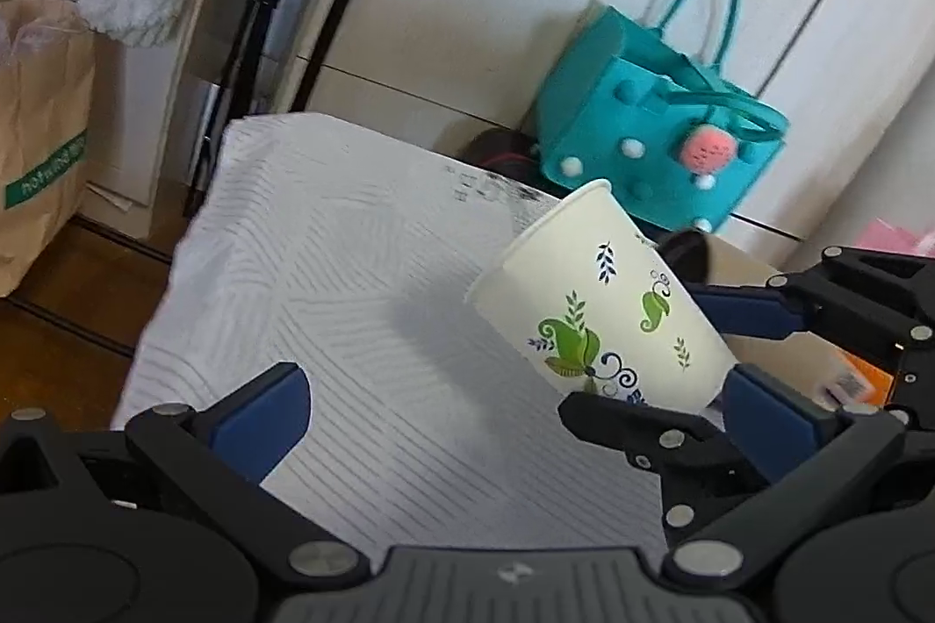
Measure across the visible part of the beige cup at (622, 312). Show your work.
Physical size ≈ 5.3 cm
Edge pixels: (543, 376), (672, 274)
Size in pixels = √((672 − 543)² + (376 − 274)²) = 164 px
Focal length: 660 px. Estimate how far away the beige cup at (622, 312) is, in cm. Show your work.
Distance from the camera = focal length × physical size ÷ size in pixels = 660 × 5.3 ÷ 164 = 21.3 cm
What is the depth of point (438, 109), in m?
0.93
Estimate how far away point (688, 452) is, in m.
0.16
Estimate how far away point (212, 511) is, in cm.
6.6
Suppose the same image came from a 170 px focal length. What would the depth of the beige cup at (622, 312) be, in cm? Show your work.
Distance from the camera = focal length × physical size ÷ size in pixels = 170 × 5.3 ÷ 164 = 5.5 cm
